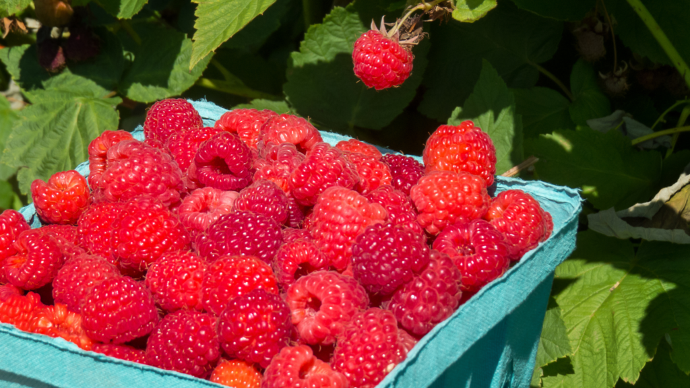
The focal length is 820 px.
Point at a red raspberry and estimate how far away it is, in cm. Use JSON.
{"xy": [140, 174], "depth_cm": 22.1}
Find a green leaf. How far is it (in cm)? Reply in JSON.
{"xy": [338, 80], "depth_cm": 29.1}
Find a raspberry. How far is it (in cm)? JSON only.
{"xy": [428, 296], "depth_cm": 18.8}
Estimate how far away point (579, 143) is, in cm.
25.4
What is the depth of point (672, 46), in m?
0.249
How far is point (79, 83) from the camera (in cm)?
31.0
